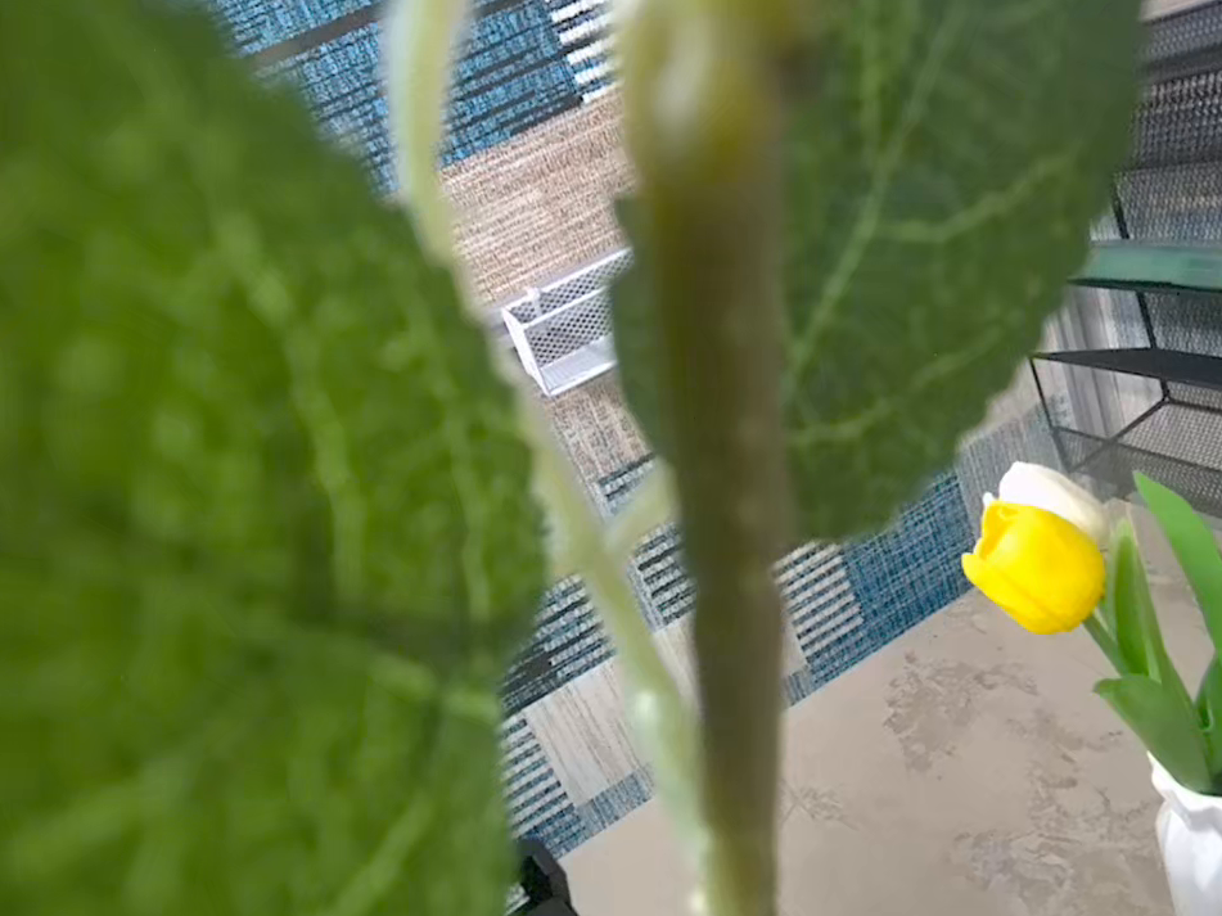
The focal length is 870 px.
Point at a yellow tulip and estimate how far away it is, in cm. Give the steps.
Location: (1033, 565)
Edges: (978, 540), (1098, 600)
Size in the image = sqrt((1098 - 978)^2 + (600 - 540)^2) = 134 px
Real size: about 4.1 cm
Depth = focal length * real size / size in the image = 870 * 4.1 / 134 = 26.6 cm
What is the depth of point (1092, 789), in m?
0.59
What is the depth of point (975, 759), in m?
0.65
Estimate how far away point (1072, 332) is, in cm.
85.7
